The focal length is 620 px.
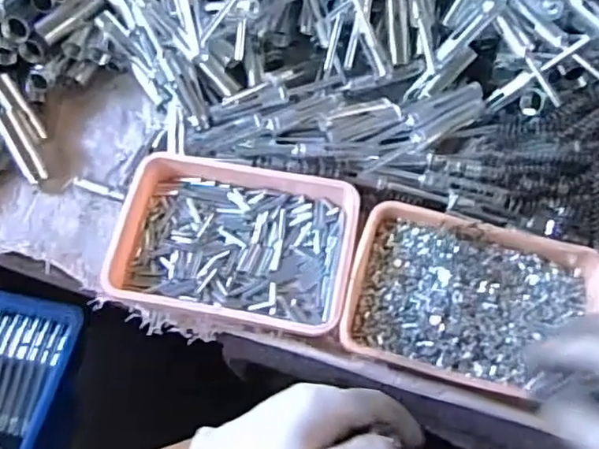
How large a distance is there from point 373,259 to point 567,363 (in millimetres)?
212

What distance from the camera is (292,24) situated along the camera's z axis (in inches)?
24.68

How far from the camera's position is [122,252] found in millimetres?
522

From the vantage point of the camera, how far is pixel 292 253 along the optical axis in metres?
0.55

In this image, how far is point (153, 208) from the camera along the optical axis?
1.828 feet

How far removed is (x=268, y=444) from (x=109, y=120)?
1.299 feet

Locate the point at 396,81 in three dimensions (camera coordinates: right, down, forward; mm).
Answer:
(98, -145, 626)

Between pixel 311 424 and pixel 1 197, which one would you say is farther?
pixel 1 197

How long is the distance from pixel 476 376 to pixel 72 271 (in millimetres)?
354

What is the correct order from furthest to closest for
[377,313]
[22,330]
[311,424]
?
[22,330] > [377,313] > [311,424]

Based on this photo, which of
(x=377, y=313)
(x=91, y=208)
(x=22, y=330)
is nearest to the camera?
(x=377, y=313)

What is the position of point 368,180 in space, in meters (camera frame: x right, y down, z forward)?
(0.064, -0.040, 0.567)

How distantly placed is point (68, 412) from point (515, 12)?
0.61 metres

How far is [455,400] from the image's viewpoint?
49.0 cm

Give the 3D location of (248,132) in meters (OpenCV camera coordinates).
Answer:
(-0.049, -0.088, 0.590)

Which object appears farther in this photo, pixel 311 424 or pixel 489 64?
pixel 489 64

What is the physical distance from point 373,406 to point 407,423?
2.5 cm

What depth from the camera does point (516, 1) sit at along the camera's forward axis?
0.56 metres

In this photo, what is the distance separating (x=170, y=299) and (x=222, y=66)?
24.5 centimetres

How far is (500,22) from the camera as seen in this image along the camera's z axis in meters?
0.56

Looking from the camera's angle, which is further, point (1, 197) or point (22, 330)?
point (22, 330)

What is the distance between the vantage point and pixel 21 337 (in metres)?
0.74

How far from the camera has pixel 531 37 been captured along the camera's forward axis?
0.56m
